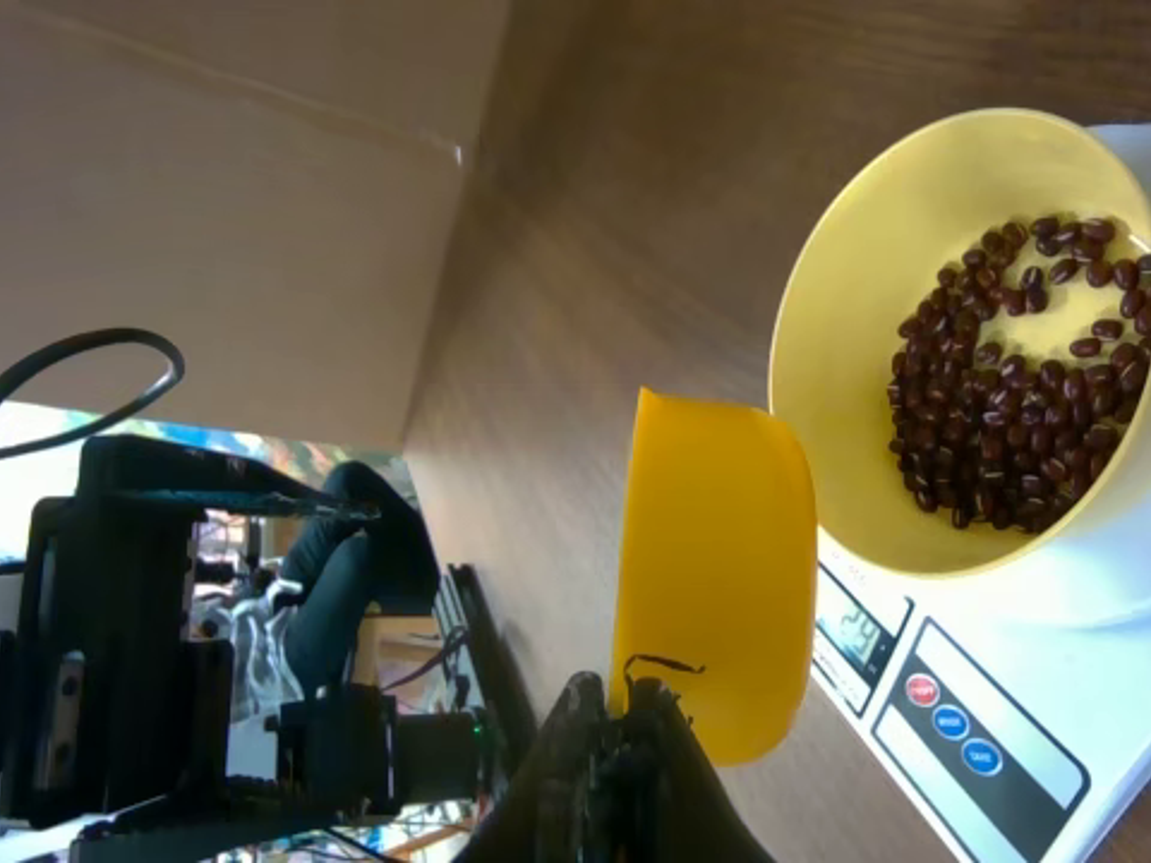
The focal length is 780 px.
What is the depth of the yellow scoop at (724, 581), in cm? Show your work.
Physical size ≈ 2.9 cm
Edges: (621, 572), (812, 589)
Size in the image = √((812 − 621)² + (589 − 572)²) = 192 px
Depth = focal length × physical size ÷ size in the image = 780 × 2.9 ÷ 192 = 11.8 cm
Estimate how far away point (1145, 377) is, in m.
0.191
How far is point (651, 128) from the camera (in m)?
0.535
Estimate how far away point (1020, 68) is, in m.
0.286
